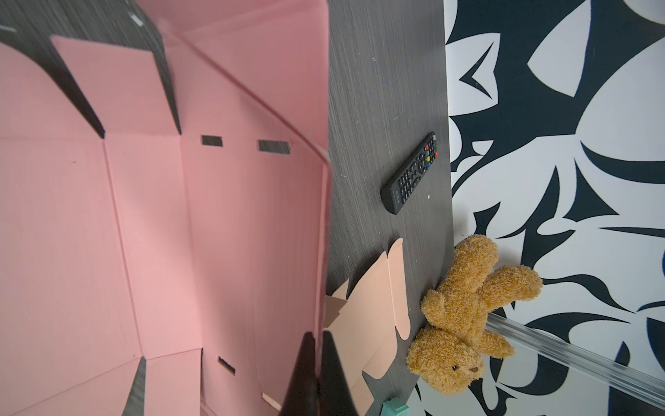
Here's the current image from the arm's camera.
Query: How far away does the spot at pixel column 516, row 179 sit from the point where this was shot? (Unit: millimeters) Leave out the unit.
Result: 469
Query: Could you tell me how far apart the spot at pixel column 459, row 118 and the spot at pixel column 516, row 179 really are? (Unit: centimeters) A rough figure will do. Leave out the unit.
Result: 16
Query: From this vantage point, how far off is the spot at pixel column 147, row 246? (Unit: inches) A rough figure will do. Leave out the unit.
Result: 6
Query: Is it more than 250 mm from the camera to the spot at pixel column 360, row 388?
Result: yes
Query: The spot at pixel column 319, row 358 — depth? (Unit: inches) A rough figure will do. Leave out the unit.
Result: 3
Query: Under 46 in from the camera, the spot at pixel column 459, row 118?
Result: yes
